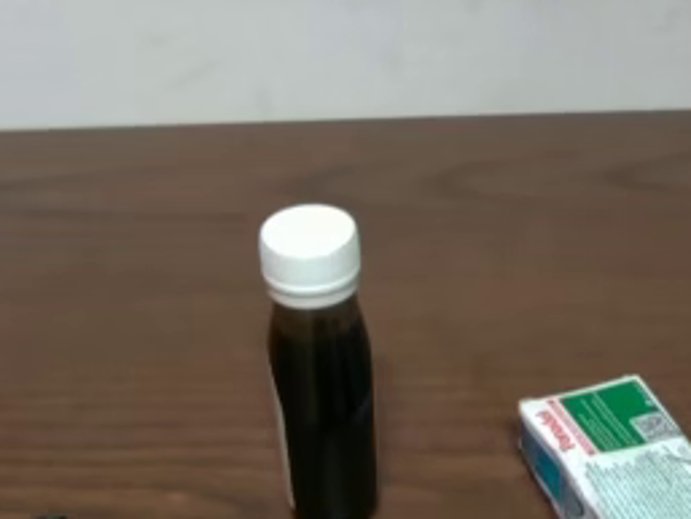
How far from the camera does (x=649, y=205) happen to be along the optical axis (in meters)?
0.49

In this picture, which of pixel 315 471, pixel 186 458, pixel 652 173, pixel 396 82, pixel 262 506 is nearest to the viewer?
pixel 315 471

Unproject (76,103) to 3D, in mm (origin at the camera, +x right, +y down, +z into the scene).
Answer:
(-177, -105, 621)

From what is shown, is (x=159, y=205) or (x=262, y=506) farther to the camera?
(x=159, y=205)

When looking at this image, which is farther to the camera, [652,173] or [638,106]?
[638,106]

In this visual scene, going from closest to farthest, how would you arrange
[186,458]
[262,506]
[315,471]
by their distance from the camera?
1. [315,471]
2. [262,506]
3. [186,458]

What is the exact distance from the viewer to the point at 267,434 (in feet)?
1.18

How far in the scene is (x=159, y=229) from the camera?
19.93 inches

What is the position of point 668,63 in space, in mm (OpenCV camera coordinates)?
(226, -138, 583)

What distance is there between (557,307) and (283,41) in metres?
0.28

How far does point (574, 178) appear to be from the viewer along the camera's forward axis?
524 millimetres

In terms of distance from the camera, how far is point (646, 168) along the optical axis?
52.8cm

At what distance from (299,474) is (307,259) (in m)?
0.08

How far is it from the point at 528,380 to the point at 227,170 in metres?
0.27

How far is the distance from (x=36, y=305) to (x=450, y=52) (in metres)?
0.30

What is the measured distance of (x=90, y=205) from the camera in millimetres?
533

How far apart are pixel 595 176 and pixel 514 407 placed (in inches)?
8.62

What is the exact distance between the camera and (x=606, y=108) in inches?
23.78

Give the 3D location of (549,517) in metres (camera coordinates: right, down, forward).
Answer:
(0.074, 0.093, 0.307)

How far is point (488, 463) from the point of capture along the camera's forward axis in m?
0.33

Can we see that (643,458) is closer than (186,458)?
Yes

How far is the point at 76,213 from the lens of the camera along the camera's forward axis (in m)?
0.53

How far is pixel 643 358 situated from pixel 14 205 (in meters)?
0.37
